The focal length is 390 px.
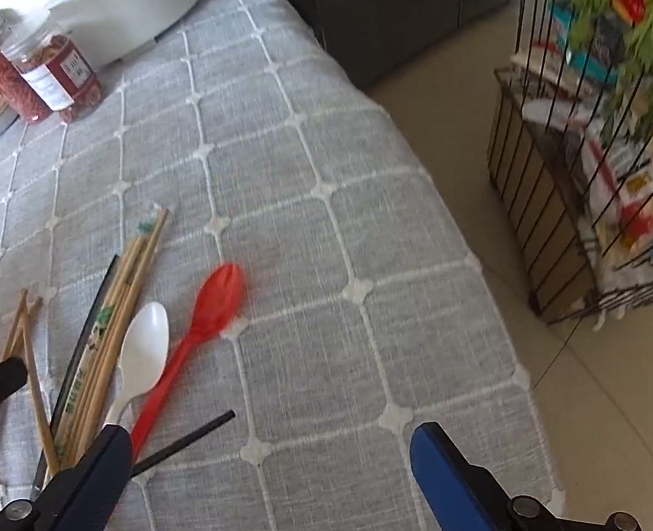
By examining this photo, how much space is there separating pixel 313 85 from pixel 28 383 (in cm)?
31.3

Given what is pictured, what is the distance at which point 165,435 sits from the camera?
18.9cm

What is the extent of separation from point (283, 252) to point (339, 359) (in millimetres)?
72

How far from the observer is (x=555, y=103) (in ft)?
1.077

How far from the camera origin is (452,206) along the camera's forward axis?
58.4cm

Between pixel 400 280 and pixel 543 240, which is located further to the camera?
pixel 543 240

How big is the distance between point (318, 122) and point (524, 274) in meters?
0.411

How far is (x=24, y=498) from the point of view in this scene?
0.175 metres

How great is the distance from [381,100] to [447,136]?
0.139 metres

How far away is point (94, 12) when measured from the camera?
278 mm

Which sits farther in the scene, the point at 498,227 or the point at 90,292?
the point at 498,227

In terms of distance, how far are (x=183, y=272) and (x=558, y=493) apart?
0.253 m

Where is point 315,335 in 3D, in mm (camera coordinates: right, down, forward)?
(-6, 37, 205)

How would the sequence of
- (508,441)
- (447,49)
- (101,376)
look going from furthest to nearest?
1. (447,49)
2. (101,376)
3. (508,441)

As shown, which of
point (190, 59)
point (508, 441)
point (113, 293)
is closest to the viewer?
point (508, 441)

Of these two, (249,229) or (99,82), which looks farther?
(99,82)

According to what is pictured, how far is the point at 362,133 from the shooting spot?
10.31 inches

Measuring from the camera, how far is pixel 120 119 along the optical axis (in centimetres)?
31.0

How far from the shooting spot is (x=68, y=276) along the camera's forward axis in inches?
9.68

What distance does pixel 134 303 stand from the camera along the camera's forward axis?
0.228m

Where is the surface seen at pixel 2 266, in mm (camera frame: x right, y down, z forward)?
(-286, -11, 262)

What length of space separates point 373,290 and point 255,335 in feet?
0.226

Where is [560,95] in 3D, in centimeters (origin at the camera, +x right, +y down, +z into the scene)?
(24.4, -18.2, 32.4)
